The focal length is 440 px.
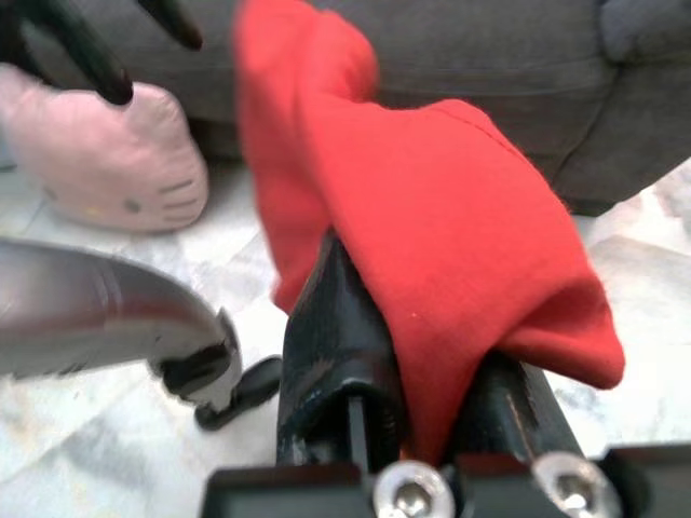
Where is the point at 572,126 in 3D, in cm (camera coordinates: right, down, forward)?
(35.5, -19.4, 67.6)

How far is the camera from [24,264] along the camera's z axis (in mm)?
263

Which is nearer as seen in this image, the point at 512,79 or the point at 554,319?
the point at 554,319

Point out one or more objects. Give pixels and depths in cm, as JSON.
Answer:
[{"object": "pink plush cushion", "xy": [108, 163], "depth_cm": 75.8}]

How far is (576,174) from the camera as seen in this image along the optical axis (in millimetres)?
787

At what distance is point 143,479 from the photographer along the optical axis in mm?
709

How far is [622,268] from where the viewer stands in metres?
0.878

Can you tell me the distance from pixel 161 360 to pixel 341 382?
16.45 inches

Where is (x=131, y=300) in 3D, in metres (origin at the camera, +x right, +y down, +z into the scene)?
(-0.154, 0.035, 0.317)

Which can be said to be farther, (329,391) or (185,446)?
(185,446)

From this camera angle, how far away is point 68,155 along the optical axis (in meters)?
0.756

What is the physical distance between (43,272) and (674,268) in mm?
1025

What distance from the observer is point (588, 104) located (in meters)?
0.641

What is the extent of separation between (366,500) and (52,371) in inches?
12.64

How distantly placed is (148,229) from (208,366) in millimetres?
547

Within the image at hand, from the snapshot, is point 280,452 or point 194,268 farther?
point 194,268

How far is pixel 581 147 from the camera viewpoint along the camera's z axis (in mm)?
714

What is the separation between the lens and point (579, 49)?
0.598 metres
